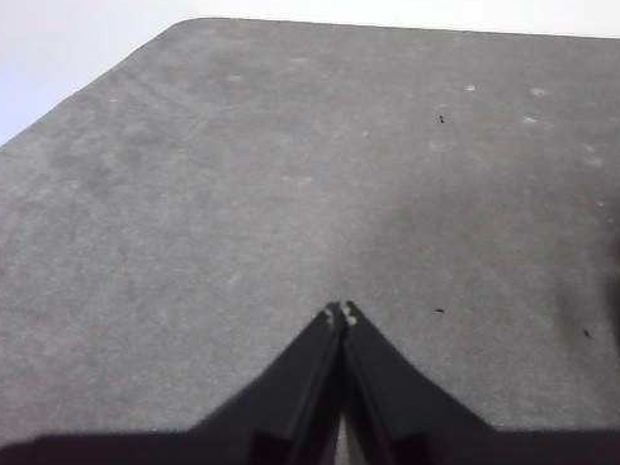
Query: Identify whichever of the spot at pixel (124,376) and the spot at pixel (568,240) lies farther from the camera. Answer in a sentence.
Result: My answer is the spot at pixel (568,240).
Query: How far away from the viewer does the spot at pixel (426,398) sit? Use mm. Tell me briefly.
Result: 87 mm, roughly.
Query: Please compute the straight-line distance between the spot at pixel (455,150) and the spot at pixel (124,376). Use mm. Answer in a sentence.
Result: It's about 296 mm.
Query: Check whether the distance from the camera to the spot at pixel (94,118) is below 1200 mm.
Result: Yes.
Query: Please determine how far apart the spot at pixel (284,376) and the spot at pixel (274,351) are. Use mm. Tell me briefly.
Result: Roughly 189 mm in a straight line.
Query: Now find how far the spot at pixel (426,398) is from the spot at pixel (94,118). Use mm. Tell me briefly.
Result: approx 478 mm
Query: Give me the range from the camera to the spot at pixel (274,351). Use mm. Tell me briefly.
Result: Roughly 281 mm.
